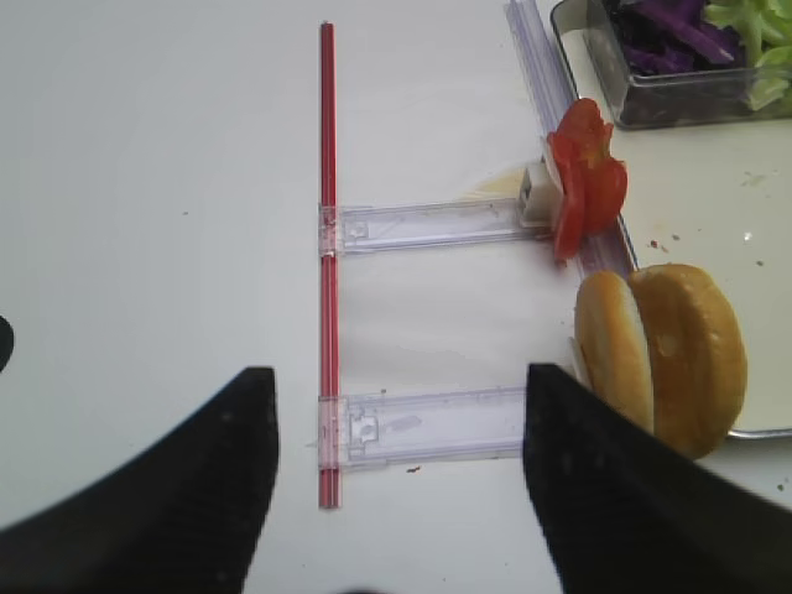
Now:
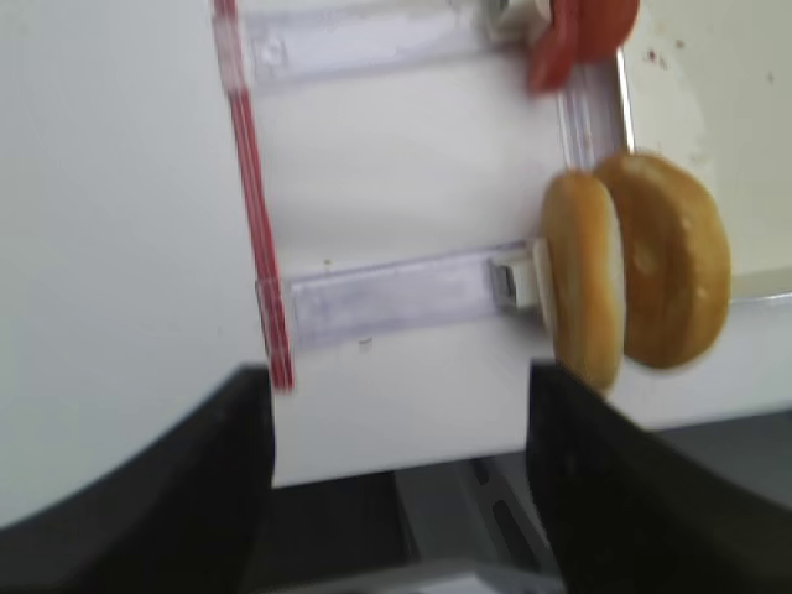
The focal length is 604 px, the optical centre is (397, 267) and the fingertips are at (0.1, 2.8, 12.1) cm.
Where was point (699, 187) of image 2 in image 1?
[694, 268]
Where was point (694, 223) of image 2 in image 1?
[694, 286]
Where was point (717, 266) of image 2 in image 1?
[723, 317]
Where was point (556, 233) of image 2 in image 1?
[584, 319]
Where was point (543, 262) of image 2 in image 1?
[576, 356]
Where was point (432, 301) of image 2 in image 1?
[478, 432]
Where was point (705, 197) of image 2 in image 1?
[702, 272]
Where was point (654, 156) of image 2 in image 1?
[657, 264]
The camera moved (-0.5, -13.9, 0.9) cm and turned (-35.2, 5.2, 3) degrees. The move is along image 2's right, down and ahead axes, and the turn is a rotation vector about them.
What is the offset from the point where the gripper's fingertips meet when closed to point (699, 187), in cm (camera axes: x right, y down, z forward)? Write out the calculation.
In image 1: (694, 268)
Lens distortion: small
Without the rotation = (694, 268) rotated by (35.2, -5.2, -3) degrees = (674, -167)
Disparity in y = -167 − 187 = -354 px
Pixels from centre = -167 − 267 = -434 px
Depth = (focal length × move down − pixels from centre × move ahead) ÷ disparity = (604 × (-13.9) − (-434) × 0.9) ÷ (-354) = (-8395.6 − (-390.6)) ÷ (-354) = -8005 ÷ (-354) = 22.6 cm
Right of the camera = (x − centre x) × depth ÷ focal length = (699 − 397) × 22.6 ÷ 604 = 11.3 cm
Down from the camera = (y − centre y) × depth ÷ focal length = (187 − 267) × 22.6 ÷ 604 = -3.0 cm
From the fingertips = (right, down, depth) − fingertips = (11.3, -3.0, 22.6) − (0.1, 2.8, 12.1) = (11.2, -5.8, 10.5) cm
Between the fingers? no
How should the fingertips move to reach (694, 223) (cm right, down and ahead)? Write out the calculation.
In image 1: (694, 286)
Lens distortion: small
Without the rotation = (694, 286) rotated by (35.2, -5.2, -3) degrees = (669, -141)
Disparity in y = -141 − 223 = -364 px
Pixels from centre = -141 − 267 = -408 px
Depth = (focal length × move down − pixels from centre × move ahead) ÷ disparity = (604 × (-13.9) − (-408) × 0.9) ÷ (-364) = (-8395.6 − (-367.2)) ÷ (-364) = -8028.4 ÷ (-364) = 22.1 cm
Right of the camera = (x − centre x) × depth ÷ focal length = (694 − 397) × 22.1 ÷ 604 = 10.9 cm
Down from the camera = (y − centre y) × depth ÷ focal length = (223 − 267) × 22.1 ÷ 604 = -1.6 cm
From the fingertips = (right, down, depth) − fingertips = (10.9, -1.6, 22.1) − (0.1, 2.8, 12.1) = (10.8, -4.4, 10.0) cm
Between the fingers? no
